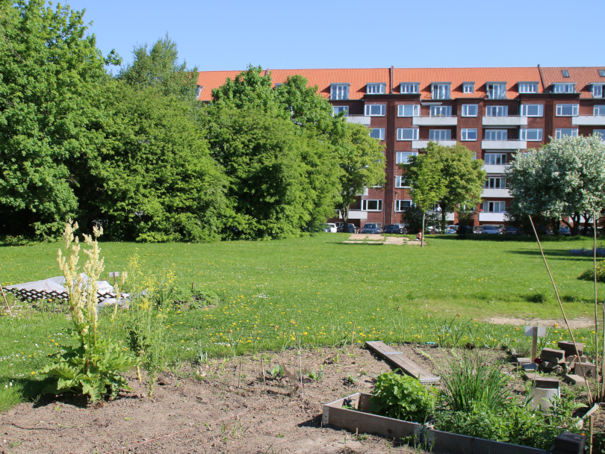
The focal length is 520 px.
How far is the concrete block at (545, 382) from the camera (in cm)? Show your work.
Edges: (534, 382), (559, 383)
Actual size ≈ 22.8 cm
Apparent size = √((559 - 534)² + (383 - 382)²) = 25 px
Depth = focal length · actual size / apparent size = 520 · 22.8 / 25 = 474.2 cm
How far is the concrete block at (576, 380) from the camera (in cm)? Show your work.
Edges: (563, 377), (586, 381)
Actual size ≈ 23.0 cm
Apparent size = √((586 - 563)² + (381 - 377)²) = 23 px
Depth = focal length · actual size / apparent size = 520 · 23.0 / 23 = 520.0 cm
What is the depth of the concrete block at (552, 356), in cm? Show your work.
Edges: (540, 355), (565, 359)
Actual size ≈ 26.9 cm
Apparent size = √((565 - 540)² + (359 - 355)²) = 25 px
Depth = focal length · actual size / apparent size = 520 · 26.9 / 25 = 559.5 cm
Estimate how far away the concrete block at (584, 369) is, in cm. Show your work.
Edges: (574, 370), (595, 370)
Actual size ≈ 22.3 cm
Apparent size = 595 - 574 = 21 px
Depth = focal length · actual size / apparent size = 520 · 22.3 / 21 = 552.2 cm
